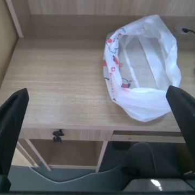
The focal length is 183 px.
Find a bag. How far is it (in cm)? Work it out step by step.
Position in the image: (142, 70)
Edge pixels: (103, 74), (177, 64)
Size in the image = √((177 − 103)² + (74 − 64)²) = 75 px
Real size ≈ 19.5 cm
Depth = focal length × real size / size in the image = 183 × 19.5 / 75 = 47.6 cm
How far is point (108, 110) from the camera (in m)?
0.46
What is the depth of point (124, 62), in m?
0.54
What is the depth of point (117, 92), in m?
0.40
